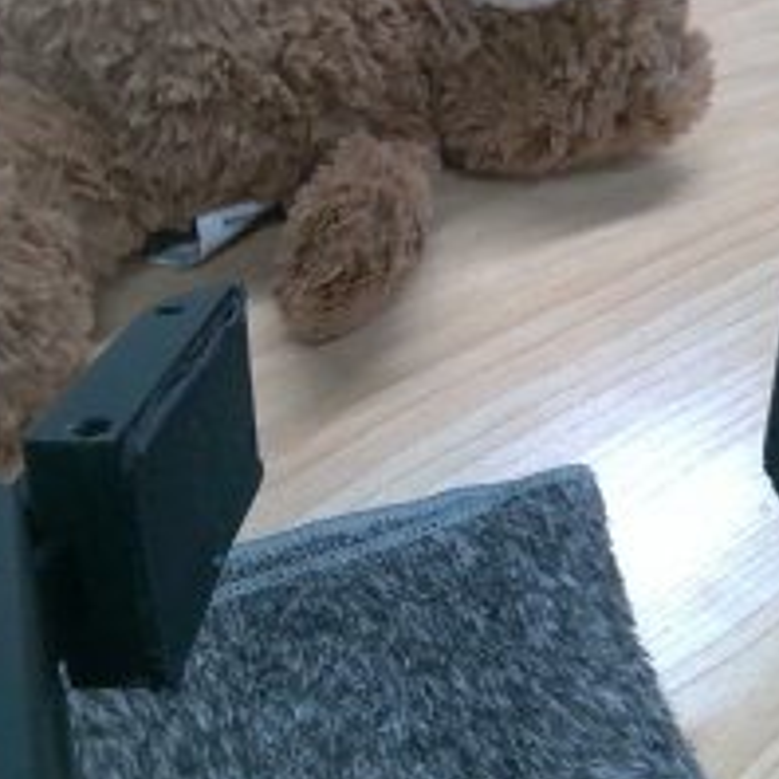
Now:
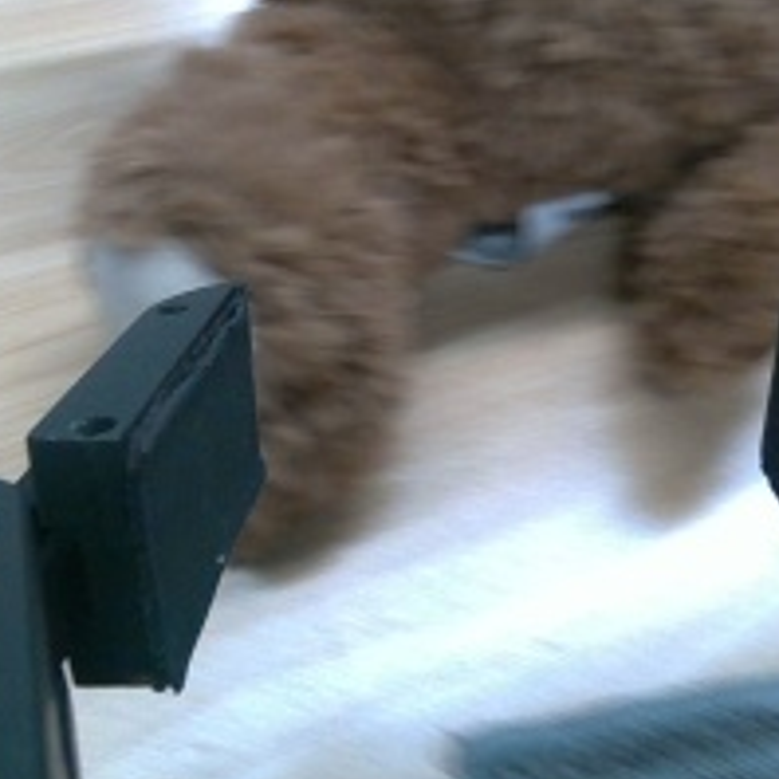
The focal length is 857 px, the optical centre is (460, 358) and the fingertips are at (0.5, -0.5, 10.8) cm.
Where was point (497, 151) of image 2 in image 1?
[140, 172]
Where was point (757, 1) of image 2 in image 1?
[318, 53]
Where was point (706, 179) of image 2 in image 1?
[308, 180]
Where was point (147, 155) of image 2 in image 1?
out of view
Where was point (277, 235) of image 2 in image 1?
out of view
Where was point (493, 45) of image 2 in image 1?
[129, 95]
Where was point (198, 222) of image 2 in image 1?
out of view
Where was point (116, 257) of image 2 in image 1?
out of view
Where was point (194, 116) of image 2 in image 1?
out of view
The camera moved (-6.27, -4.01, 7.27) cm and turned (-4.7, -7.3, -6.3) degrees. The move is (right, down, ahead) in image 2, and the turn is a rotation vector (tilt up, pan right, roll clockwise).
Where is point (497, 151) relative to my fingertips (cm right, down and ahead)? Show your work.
Match in image 1: (140, 172)
Lens distortion: small
With the camera's turn undone = (140, 172) rotated by (4.7, 7.3, 6.3) degrees = (279, 77)
Parallax in x = 279 - 497 = -218 px
Pixels from centre = 279 - 460 = -181 px
Depth = (focal length × move right - pixels from centre × move ahead) / parallax = (857 × (-6.27) - (-181) × 7.27) / (-218) = (-5373.39 - (-1315.87)) / (-218) = -4057.52 / (-218) = 18.6 cm
Right of the camera = (x - centre x) × depth / focal length = (497 - 460) × 18.6 / 857 = 0.8 cm
Down from the camera = (y - centre y) × depth / focal length = (151 - 358) × 18.6 / 857 = -4.5 cm
From the fingertips = (right, down, depth) - fingertips = (0.8, -4.5, 18.6) - (0.5, -0.5, 10.8) = (0.3, -4.0, 7.8) cm
If I closed now, would that point be between the fingertips? no
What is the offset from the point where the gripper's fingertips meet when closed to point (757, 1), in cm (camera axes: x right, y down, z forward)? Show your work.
Match in image 1: (318, 53)
Lens distortion: small
With the camera's turn undone = (318, 53) rotated by (4.7, 7.3, 6.3) degrees = (464, -33)
Parallax in x = 464 - 757 = -293 px
Pixels from centre = 464 - 460 = 4 px
Depth = (focal length × move right - pixels from centre × move ahead) / parallax = (857 × (-6.27) - 4 × 7.27) / (-293) = (-5373.39 - 29.08) / (-293) = -5402.47 / (-293) = 18.4 cm
Right of the camera = (x - centre x) × depth / focal length = (757 - 460) × 18.4 / 857 = 6.4 cm
Down from the camera = (y - centre y) × depth / focal length = (1 - 358) × 18.4 / 857 = -7.7 cm
From the fingertips = (right, down, depth) - fingertips = (6.4, -7.7, 18.4) - (0.5, -0.5, 10.8) = (5.9, -7.2, 7.6) cm
If I closed now, would that point be between the fingertips? no
